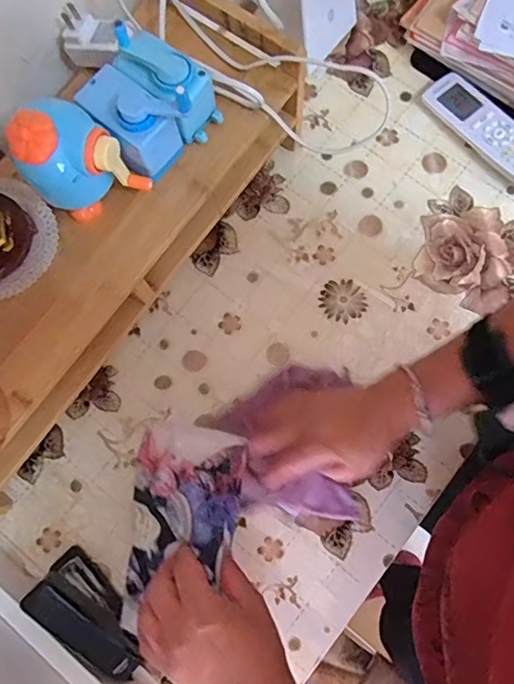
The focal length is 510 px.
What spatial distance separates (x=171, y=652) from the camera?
1.152 ft

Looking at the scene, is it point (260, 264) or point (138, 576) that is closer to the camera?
point (138, 576)

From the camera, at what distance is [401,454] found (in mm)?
525

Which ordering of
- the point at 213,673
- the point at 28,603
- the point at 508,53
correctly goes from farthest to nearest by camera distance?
the point at 508,53 > the point at 28,603 > the point at 213,673

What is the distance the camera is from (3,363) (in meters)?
0.434

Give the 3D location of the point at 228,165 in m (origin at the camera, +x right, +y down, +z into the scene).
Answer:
(-0.026, -0.163, 0.474)

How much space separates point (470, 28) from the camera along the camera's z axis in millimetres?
556

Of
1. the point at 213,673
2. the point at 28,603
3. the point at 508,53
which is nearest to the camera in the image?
the point at 213,673

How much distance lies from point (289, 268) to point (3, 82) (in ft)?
1.066

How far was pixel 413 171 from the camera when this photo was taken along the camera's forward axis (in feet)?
1.941

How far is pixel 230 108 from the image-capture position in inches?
18.81

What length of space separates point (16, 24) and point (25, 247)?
19.8 centimetres

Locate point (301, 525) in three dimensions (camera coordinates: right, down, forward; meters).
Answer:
(0.044, 0.183, 0.513)

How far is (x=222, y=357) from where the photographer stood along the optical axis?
0.554 metres

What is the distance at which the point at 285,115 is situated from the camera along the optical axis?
544 mm

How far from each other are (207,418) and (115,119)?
0.960 feet

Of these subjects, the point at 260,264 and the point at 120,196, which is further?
the point at 260,264

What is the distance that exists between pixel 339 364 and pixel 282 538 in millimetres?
185

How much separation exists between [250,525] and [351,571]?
0.108 meters

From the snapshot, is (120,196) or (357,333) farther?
(357,333)

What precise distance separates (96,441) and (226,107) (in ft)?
1.171

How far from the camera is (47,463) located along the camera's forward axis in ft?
1.759

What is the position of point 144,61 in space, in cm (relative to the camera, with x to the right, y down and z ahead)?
(-9.1, -22.7, 41.6)
